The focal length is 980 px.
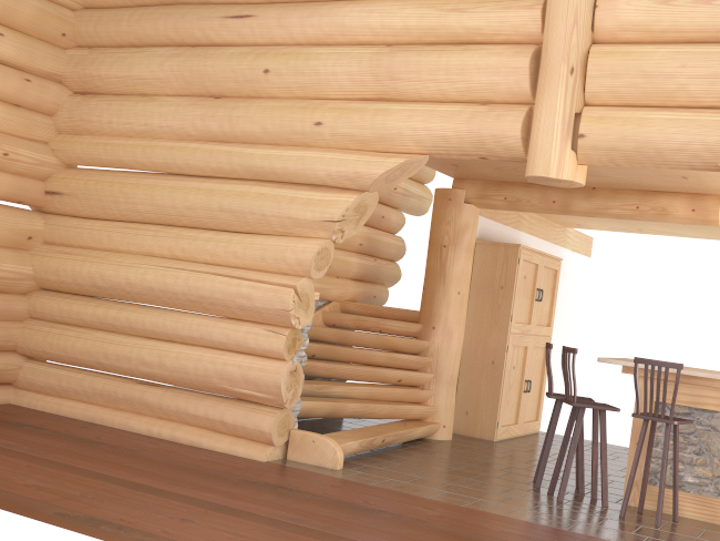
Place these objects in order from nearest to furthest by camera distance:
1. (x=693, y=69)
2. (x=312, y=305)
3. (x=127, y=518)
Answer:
(x=127, y=518)
(x=693, y=69)
(x=312, y=305)

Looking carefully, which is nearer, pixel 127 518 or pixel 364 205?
pixel 127 518

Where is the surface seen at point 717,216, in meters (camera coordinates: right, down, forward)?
(3.67, -0.55, 10.15)

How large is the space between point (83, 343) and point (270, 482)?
2.93 meters

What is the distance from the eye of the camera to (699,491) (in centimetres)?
844

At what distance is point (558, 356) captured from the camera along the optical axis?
16053 millimetres

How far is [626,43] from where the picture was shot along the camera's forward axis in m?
7.55

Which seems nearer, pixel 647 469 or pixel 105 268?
pixel 647 469

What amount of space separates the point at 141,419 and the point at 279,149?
2.82 m

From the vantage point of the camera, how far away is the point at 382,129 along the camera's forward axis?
26.9ft

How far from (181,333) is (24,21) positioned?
3382mm

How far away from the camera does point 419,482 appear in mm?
8407

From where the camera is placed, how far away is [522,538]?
6.79m

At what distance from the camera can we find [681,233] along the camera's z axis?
14.3 m

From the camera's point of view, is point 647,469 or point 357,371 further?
point 357,371

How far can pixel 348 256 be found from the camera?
11.9 m

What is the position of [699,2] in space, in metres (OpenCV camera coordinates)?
(2.46, -1.93, 7.18)

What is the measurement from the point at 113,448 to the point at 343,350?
350cm

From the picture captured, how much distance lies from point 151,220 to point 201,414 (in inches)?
77.8

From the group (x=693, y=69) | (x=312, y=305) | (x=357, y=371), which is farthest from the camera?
(x=357, y=371)

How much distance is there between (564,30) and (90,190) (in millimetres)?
4854

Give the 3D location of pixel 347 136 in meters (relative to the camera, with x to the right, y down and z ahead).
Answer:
(-0.11, -1.14, 8.39)

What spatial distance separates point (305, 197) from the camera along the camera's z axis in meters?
8.63
